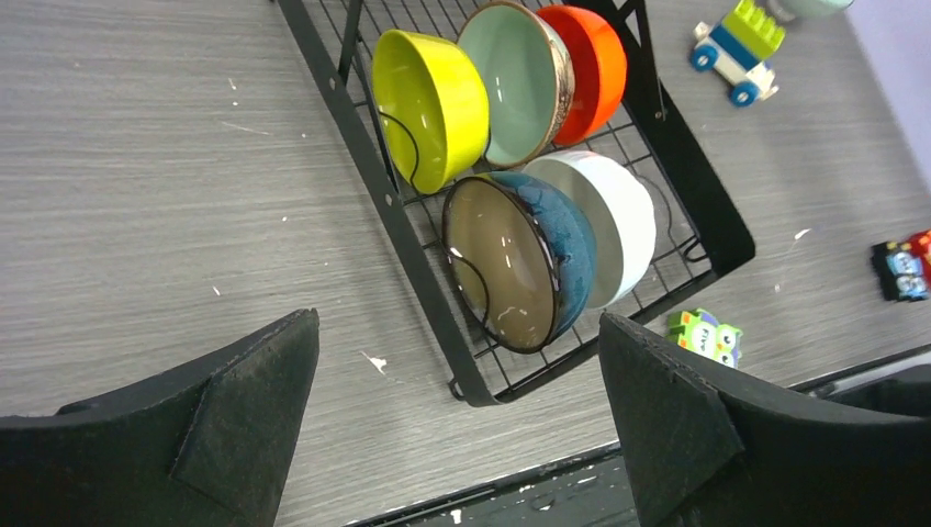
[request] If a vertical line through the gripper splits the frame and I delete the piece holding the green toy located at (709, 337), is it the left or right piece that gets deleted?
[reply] right
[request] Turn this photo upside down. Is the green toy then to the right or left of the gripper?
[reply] left
